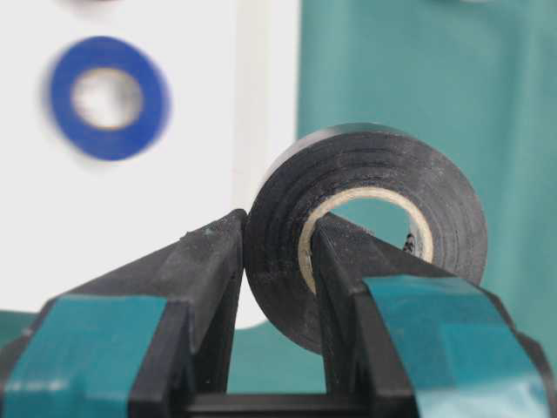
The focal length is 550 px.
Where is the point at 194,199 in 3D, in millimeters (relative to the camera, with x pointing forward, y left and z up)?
(362, 49, 3)

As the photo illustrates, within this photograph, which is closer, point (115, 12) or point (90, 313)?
point (90, 313)

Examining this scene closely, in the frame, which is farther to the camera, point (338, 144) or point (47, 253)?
point (47, 253)

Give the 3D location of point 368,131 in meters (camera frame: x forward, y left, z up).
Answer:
(0.136, -0.024, 0.018)

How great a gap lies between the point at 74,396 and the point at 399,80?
31.5 cm

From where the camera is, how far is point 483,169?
35.5 centimetres

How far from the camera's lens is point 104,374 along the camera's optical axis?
74mm

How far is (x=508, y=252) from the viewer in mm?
363

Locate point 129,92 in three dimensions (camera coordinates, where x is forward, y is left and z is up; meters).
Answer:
(0.336, 0.086, 0.068)

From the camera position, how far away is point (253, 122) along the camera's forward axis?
350mm

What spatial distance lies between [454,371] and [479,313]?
0.060 feet

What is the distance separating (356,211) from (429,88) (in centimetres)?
9.0

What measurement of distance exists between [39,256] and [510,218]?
31.2 cm

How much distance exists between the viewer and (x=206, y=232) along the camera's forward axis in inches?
5.43

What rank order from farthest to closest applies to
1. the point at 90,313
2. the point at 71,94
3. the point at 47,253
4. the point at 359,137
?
the point at 47,253 → the point at 71,94 → the point at 359,137 → the point at 90,313

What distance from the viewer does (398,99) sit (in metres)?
0.350

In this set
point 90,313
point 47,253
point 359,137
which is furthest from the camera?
point 47,253

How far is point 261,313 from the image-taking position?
1.082 feet

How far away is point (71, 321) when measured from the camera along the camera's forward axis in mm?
89

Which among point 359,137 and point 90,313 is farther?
point 359,137

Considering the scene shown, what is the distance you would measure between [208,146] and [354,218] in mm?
106

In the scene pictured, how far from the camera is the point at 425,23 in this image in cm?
34.3

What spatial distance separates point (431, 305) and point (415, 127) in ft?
0.912
